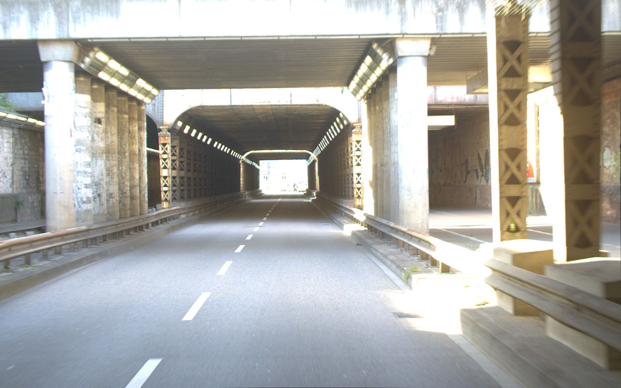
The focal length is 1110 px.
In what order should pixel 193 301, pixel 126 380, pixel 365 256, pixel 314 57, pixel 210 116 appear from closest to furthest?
pixel 126 380, pixel 193 301, pixel 365 256, pixel 314 57, pixel 210 116

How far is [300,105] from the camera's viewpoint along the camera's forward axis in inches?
1768

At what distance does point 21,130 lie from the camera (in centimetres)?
4410

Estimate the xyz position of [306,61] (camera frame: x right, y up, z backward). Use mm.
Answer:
(-59, 3308, -28662)

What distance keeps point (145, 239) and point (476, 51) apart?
1000 cm

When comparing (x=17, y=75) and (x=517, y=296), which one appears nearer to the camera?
(x=517, y=296)

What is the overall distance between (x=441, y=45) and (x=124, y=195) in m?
10.5

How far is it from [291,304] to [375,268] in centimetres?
635

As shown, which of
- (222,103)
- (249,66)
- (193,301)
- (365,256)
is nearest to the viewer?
(193,301)

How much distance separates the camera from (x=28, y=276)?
1724 cm

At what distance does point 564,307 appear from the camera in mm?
9260

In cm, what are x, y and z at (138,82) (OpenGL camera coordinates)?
(-477, 300, -3119)

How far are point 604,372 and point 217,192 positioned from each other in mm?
58048

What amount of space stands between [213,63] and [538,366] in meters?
21.4

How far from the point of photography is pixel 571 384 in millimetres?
7746

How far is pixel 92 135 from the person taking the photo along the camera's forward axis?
1033 inches

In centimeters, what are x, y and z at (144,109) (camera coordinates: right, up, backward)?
(-507, 247, -3432)

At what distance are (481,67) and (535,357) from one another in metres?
22.0

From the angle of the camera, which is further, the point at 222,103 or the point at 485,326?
the point at 222,103

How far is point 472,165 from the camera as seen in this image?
189 ft

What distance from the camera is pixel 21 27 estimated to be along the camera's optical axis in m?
23.8

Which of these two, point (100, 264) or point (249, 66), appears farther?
point (249, 66)

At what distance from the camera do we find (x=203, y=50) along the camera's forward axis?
2609 cm
